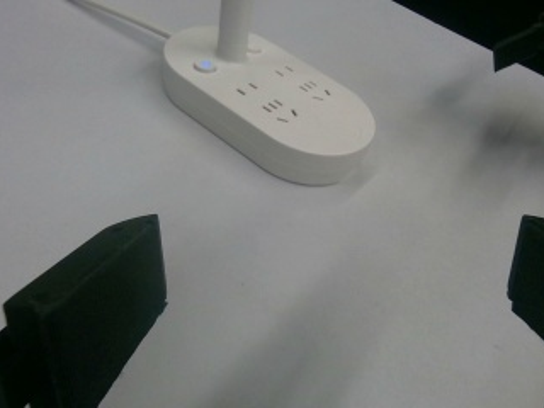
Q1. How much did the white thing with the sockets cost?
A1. I can't tell its price from the photo.

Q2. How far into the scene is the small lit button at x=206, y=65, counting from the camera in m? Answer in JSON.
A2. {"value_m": 0.273}

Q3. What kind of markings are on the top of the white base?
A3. Dark slots for plugs

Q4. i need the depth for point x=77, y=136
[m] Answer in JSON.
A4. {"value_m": 0.252}

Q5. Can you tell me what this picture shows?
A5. A white, rounded base with power outlets, a glowing button and an upright post sits on a pale surface, with dark gripper fingers at the edges of the view.

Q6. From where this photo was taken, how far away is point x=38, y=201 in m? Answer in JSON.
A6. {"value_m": 0.216}

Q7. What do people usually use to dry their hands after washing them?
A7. A towel

